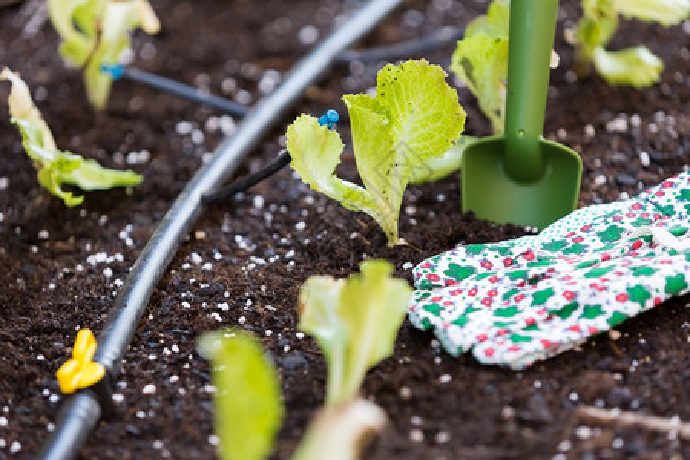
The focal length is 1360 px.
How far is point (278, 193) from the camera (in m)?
0.943
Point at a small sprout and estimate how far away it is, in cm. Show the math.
Location: (381, 140)
Opposite edges: (318, 190), (450, 88)
Size in pixels = sqrt((450 - 318)^2 + (190 - 88)^2) = 167 px
Actual size ≈ 10.0 cm
Depth = focal length * actual size / size in pixels = 1360 * 10.0 / 167 = 81.4 cm
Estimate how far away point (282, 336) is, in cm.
79.1
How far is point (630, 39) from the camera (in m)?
1.067
